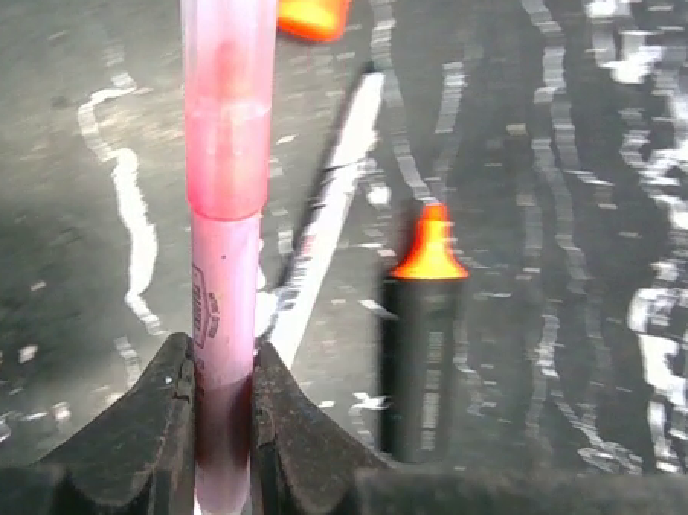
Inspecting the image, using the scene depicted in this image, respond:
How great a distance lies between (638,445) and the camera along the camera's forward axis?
330 mm

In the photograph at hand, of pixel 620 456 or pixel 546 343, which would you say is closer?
pixel 546 343

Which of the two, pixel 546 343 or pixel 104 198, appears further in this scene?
pixel 546 343

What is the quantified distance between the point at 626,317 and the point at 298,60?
0.191 metres

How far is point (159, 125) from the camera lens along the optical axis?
0.217m

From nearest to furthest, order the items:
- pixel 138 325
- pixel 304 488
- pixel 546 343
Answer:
1. pixel 304 488
2. pixel 138 325
3. pixel 546 343

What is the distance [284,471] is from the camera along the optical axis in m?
0.076

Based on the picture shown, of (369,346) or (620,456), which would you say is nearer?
(369,346)

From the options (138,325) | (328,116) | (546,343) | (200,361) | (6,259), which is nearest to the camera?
(200,361)

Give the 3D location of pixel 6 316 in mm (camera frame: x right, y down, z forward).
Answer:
(-108, 19, 198)

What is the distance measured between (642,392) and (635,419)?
13 millimetres

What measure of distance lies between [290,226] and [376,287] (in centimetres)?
4.3

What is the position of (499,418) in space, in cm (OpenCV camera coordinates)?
(6.4, 6.8, 29.2)

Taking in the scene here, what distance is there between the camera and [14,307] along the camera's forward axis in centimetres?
19.9

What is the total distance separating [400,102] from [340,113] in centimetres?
2.6

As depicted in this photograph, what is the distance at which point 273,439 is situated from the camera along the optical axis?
0.290ft

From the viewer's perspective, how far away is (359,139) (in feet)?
0.807

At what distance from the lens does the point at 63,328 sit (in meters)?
0.207

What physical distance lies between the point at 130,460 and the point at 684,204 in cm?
31.4

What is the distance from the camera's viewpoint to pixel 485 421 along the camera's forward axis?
28.9 cm

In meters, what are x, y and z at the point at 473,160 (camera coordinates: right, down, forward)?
(0.050, -0.038, 0.276)

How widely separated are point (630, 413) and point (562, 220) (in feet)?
0.329

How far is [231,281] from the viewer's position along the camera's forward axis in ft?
0.345
